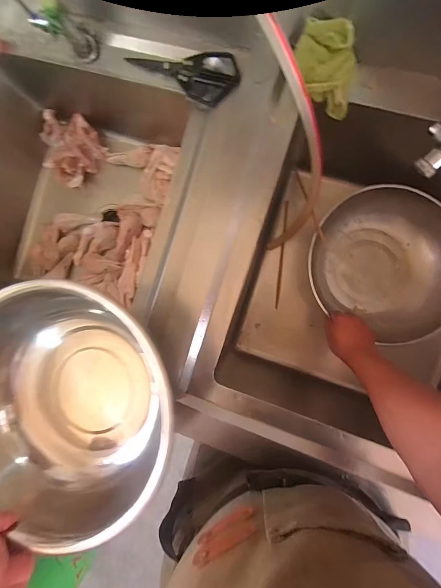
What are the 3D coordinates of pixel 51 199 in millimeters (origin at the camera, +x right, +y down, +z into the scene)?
(-505, -282, 864)

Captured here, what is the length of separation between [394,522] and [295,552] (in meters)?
0.27

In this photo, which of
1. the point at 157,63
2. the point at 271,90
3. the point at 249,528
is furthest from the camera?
the point at 157,63

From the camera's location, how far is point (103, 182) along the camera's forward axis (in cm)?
93.0

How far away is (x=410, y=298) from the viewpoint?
2.280ft

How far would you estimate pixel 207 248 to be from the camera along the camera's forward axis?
1.600 ft

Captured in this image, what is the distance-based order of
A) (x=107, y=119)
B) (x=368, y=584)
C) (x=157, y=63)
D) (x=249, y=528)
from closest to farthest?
1. (x=368, y=584)
2. (x=249, y=528)
3. (x=157, y=63)
4. (x=107, y=119)

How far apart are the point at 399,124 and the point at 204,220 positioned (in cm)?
43.4

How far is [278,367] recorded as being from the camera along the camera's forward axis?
2.508 feet

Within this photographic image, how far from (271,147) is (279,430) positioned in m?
0.47

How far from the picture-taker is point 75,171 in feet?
2.64

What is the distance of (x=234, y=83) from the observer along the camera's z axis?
48.6 centimetres

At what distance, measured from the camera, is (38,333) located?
1.523ft

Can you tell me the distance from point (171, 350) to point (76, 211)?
2.173 feet

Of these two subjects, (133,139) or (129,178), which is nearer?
(133,139)

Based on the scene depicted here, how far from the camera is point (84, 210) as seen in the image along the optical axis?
3.052 feet

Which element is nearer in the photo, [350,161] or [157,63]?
[157,63]

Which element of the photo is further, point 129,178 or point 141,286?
point 129,178

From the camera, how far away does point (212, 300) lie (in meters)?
0.49

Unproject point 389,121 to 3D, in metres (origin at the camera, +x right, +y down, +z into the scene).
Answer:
(0.332, -0.340, 0.570)

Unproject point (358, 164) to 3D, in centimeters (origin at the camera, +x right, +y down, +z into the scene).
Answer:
(31.7, -29.8, 66.3)

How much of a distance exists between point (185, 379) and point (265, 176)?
369 mm

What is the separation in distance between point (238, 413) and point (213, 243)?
11.38 inches
